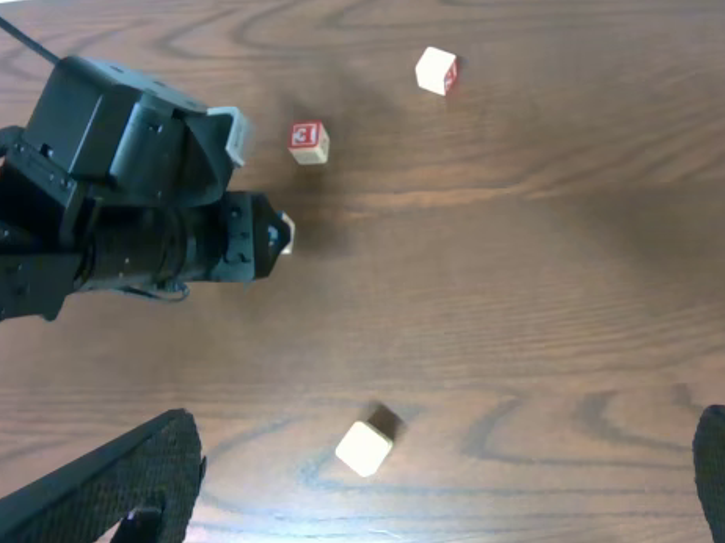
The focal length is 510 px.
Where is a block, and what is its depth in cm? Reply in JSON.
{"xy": [438, 61], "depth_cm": 49.7}
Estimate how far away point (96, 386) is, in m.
0.454
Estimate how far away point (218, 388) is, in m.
0.444
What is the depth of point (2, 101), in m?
0.572
